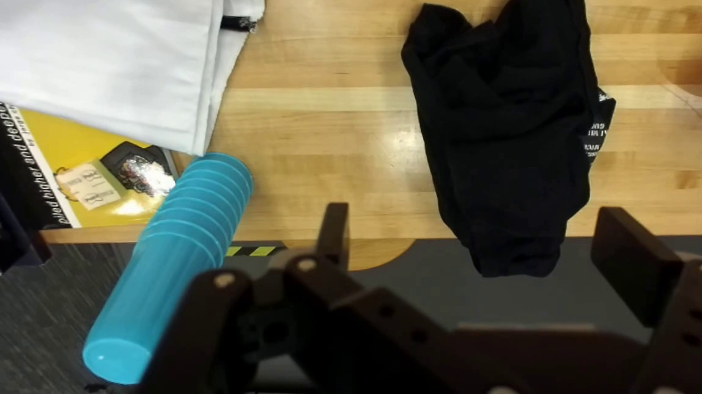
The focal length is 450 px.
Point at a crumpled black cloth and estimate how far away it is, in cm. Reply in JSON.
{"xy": [507, 138], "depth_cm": 35.7}
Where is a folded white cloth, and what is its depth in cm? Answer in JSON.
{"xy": [115, 40], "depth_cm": 39.8}
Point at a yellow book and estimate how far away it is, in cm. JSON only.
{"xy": [104, 174], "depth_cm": 48.7}
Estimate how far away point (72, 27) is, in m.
0.39
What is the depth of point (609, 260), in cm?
14.9
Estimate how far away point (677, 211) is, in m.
0.55
